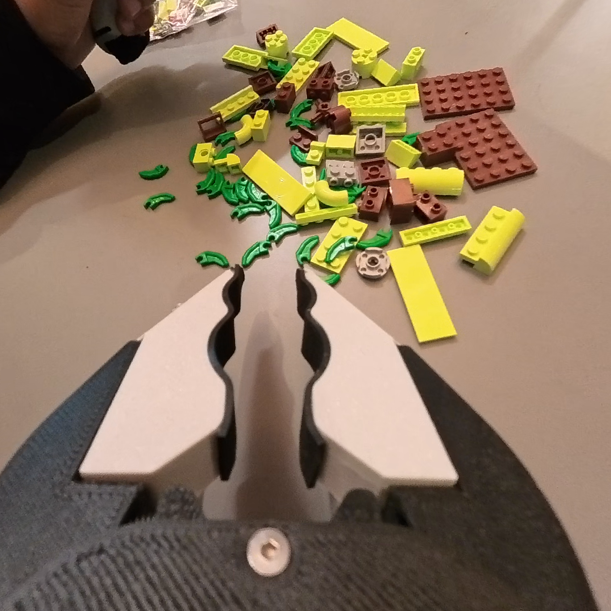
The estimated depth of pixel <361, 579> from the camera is 4.8 centimeters.
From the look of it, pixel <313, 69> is 24.4 centimeters from the camera.
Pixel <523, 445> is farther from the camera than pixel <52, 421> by 7.7 centimeters.
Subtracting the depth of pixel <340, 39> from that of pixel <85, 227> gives -4.6 centimeters.
